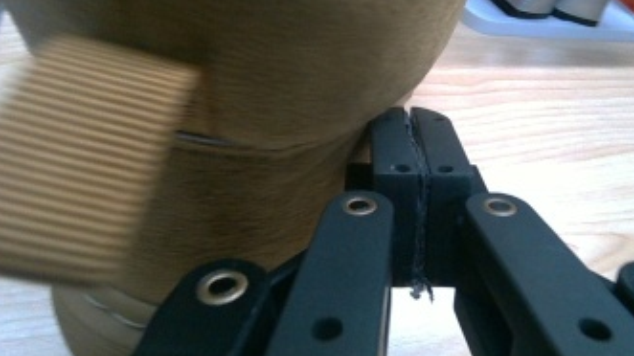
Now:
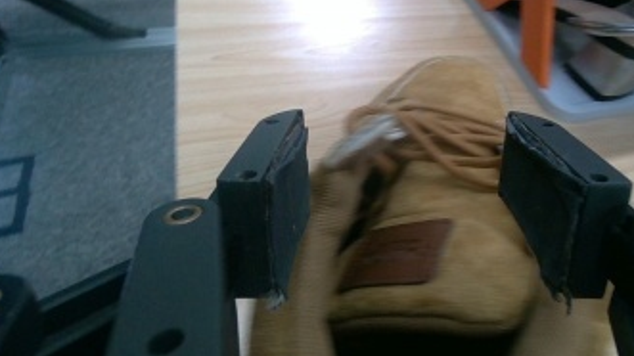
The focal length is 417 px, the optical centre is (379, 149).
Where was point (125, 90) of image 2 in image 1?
hidden
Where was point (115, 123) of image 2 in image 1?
out of view
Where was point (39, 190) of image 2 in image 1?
out of view
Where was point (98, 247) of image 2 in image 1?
out of view
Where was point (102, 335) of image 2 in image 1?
on the gripper
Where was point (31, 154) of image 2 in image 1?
out of view
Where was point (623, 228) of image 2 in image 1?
on the gripper
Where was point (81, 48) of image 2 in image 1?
out of view
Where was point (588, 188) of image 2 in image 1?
on the gripper
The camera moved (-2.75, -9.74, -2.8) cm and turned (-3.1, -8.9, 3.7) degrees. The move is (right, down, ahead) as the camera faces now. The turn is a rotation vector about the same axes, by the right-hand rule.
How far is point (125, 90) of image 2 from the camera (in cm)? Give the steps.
Match in image 1: hidden, so can't triangulate
Depth by eye ≈ 107.0 cm
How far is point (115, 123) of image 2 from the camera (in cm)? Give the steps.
Match in image 1: out of view, so can't triangulate
Depth by eye ≈ 100.8 cm
